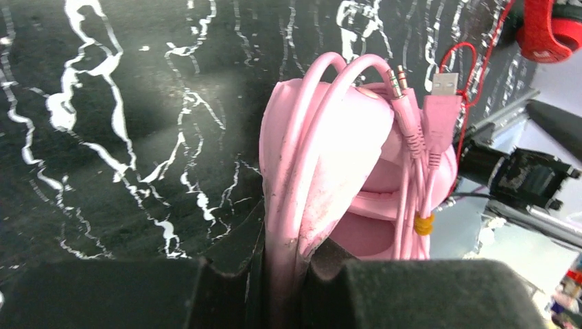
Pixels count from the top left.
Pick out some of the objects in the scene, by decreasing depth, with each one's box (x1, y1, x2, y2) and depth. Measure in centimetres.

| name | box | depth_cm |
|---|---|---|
| red cable | [439, 0, 515, 195] | 44.8 |
| red plastic object | [517, 0, 582, 63] | 40.7 |

